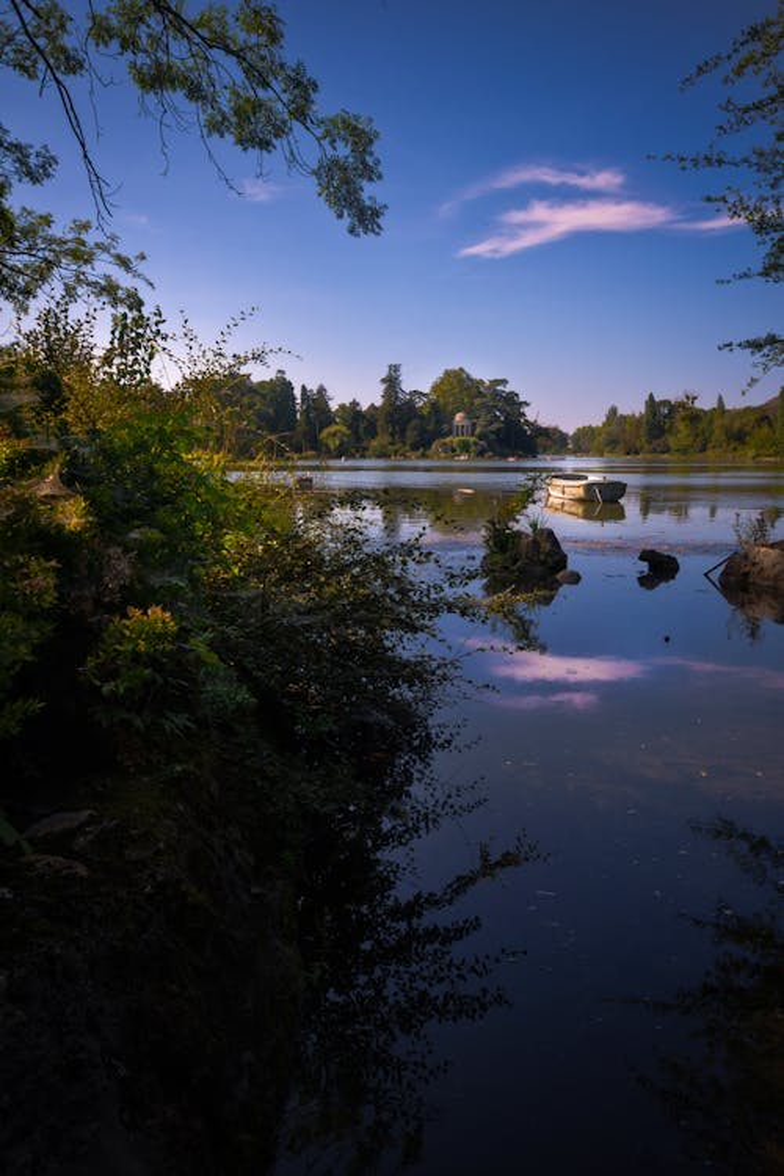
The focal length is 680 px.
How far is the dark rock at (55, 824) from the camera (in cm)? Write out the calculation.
Endpoints: (24, 833), (94, 815)
Actual span ≈ 32.3 cm
Span in the image = sqrt((94 - 24)^2 + (833 - 815)^2) = 72 px
Depth = focal length * actual span / span in the image = 680 * 32.3 / 72 = 305.1 cm
